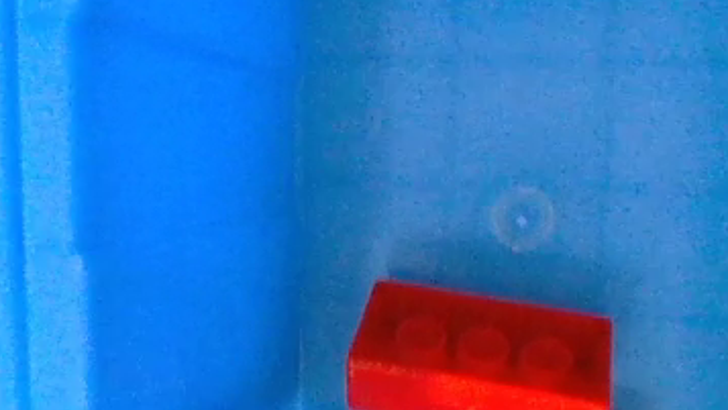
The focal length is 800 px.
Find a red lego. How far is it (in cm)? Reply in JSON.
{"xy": [461, 362], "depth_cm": 19.9}
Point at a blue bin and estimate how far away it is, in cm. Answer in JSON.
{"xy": [688, 62], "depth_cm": 20.6}
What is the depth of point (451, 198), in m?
0.222
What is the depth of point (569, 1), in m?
0.208
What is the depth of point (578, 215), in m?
0.217
